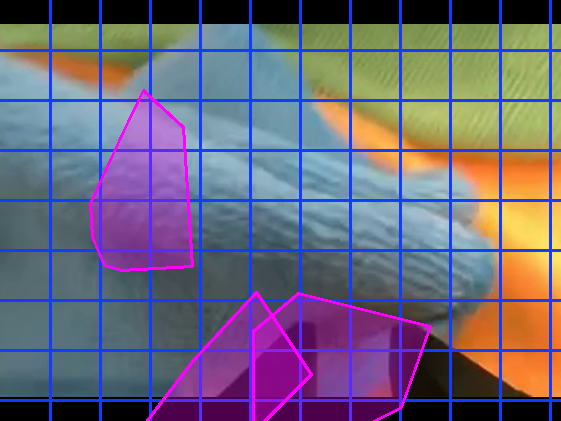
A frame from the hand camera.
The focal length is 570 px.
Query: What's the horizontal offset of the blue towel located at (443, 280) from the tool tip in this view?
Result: Maybe 13 mm to the right.
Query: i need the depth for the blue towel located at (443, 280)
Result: 97 mm from the camera.
